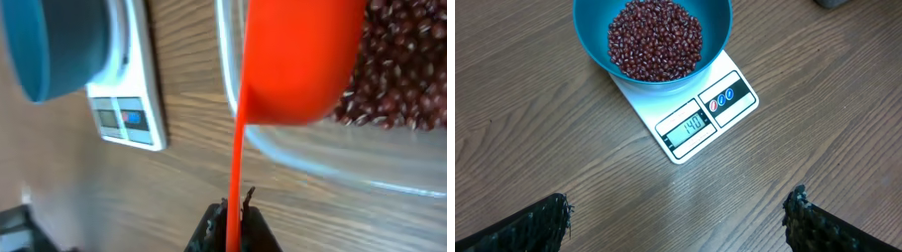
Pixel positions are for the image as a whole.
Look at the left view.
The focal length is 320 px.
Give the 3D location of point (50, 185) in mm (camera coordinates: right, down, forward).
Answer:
(-410, 140, 799)

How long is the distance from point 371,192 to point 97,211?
51.0 cm

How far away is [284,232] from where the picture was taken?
25.8 cm

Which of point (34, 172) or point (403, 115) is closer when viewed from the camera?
point (403, 115)

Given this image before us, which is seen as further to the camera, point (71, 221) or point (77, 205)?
point (71, 221)

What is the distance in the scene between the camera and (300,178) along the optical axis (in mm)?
234

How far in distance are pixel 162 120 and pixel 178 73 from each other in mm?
58

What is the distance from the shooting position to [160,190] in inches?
15.54

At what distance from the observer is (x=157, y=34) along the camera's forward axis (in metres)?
0.331

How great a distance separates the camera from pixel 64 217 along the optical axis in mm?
768

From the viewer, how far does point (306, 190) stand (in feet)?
0.760

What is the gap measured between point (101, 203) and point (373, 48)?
0.521 m

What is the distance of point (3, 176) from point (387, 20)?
3.894ft

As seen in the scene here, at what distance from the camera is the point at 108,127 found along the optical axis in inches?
16.91

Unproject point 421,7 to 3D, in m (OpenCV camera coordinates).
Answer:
(0.087, -0.052, 0.134)

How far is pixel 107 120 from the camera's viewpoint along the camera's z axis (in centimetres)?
42.5

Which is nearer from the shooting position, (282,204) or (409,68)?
(409,68)
